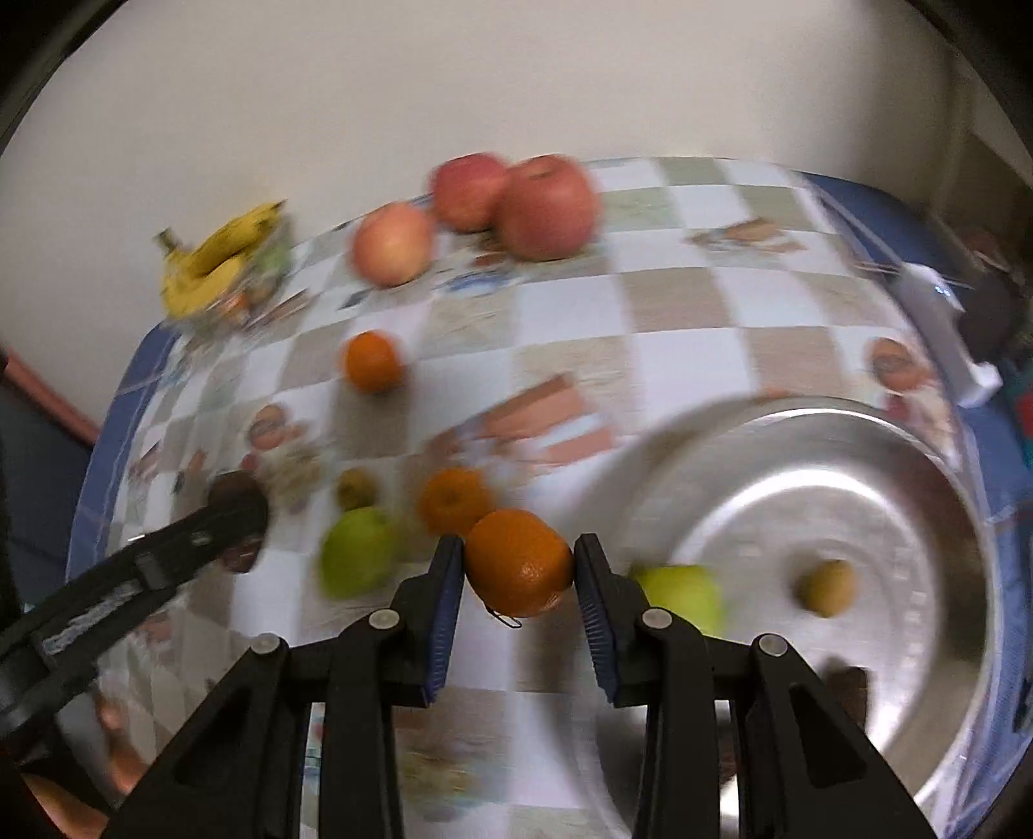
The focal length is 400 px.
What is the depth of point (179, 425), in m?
0.314
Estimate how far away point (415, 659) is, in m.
0.068
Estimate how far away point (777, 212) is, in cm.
24.7
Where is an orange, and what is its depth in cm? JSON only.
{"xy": [518, 563], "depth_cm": 10.9}
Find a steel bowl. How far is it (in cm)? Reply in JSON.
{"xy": [791, 485], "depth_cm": 16.0}
